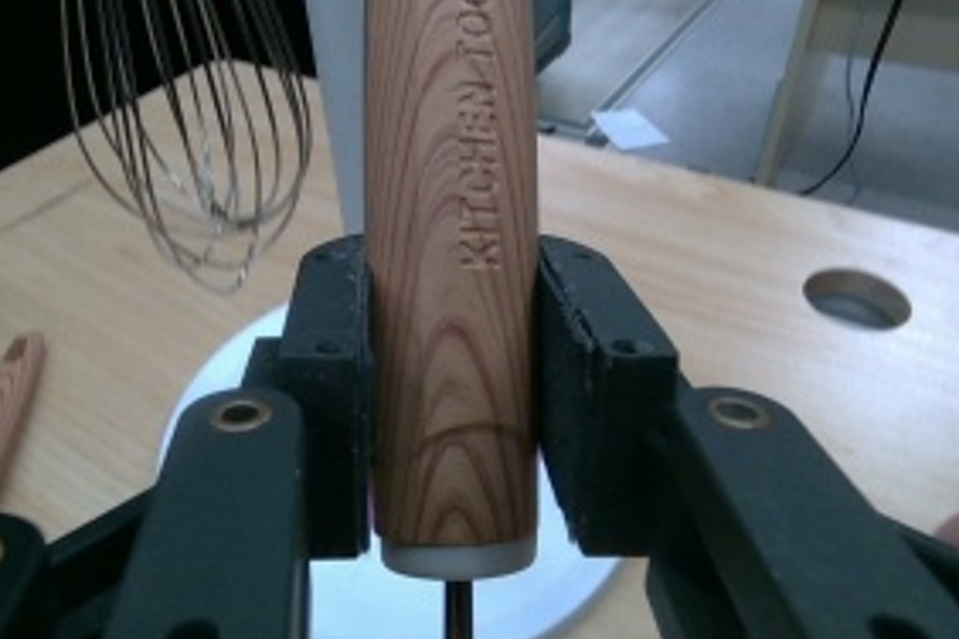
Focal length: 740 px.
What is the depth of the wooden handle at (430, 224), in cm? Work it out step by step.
Actual size ≈ 2.2 cm
Edges: (365, 224), (535, 224)
Size in the image = 535 − 365 = 170 px
Distance = focal length × actual size ÷ size in the image = 740 × 2.2 ÷ 170 = 9.6 cm
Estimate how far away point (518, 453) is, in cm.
8.9
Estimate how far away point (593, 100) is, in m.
1.982
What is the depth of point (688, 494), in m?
0.067
